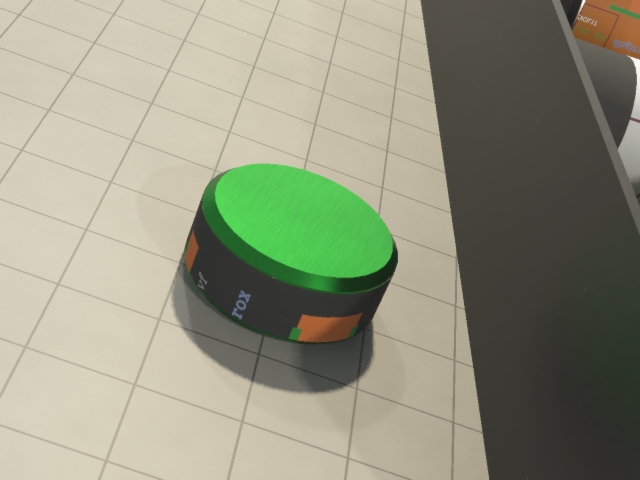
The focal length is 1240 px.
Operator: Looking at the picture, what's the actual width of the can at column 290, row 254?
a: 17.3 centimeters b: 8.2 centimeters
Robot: b
